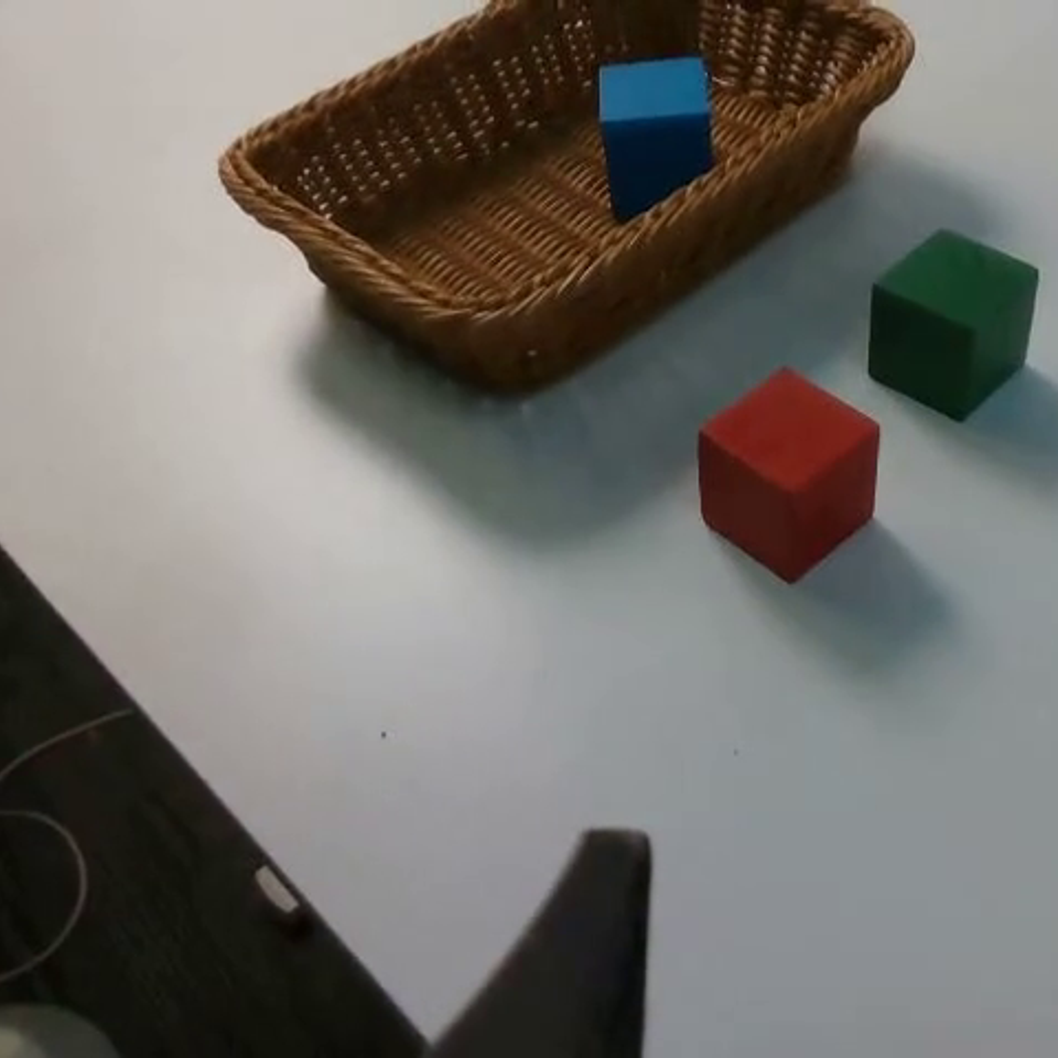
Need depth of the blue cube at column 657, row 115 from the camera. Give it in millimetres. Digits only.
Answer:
617
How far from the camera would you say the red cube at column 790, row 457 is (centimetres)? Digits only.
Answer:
48.5
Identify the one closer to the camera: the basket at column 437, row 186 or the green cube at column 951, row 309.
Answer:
green cube
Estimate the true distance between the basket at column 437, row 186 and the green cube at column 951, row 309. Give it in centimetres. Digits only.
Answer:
29.0
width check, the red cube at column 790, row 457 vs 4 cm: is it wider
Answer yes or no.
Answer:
yes
